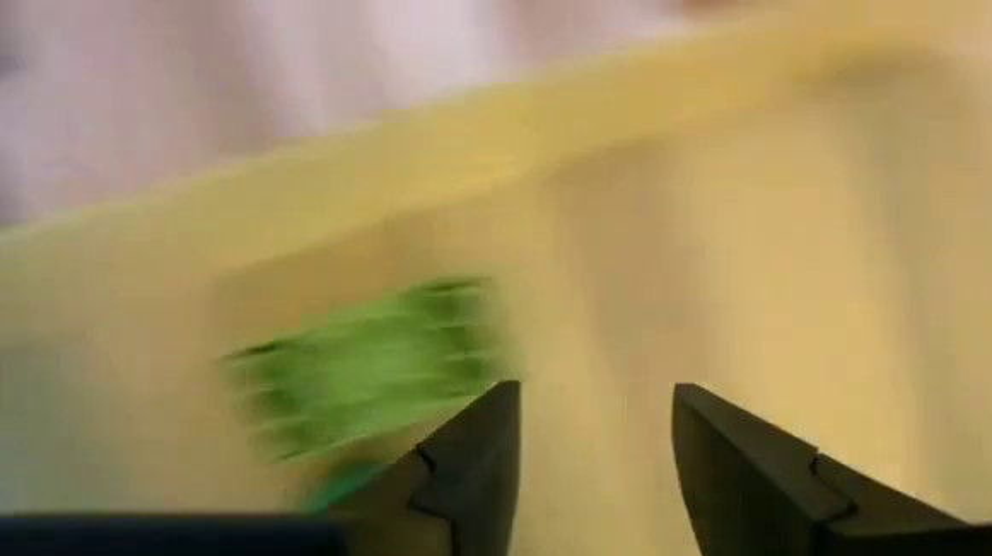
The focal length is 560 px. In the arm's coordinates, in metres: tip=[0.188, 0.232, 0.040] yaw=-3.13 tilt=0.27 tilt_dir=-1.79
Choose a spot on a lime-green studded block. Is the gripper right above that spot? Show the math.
Lime-green studded block: pixel (415, 341)
Spot straight below the gripper: (572, 354)
Error right in the image: about -0.045 m
Error up in the image: about 0.005 m
Image right, in the arm's axes = (cos(yaw), sin(yaw)) = (cos(-3.13), sin(-3.13)) = (-1.000, -0.012)
Image up, in the arm's axes = (-sin(yaw), cos(yaw)) = (0.012, -1.000)
Move = error right * image right + error up * image up = -0.045 * (-1.000, -0.012) + 0.005 * (0.012, -1.000) = (0.045, -0.004) m
New position = tip + move = (0.188, 0.232) + (0.045, -0.004) = (0.233, 0.228) m
Distance to move = sqrt(0.045^2 + (-0.004)^2) = 0.045 m
Lined up (within 0.02 m)? 0.045 >= 0.02, so no
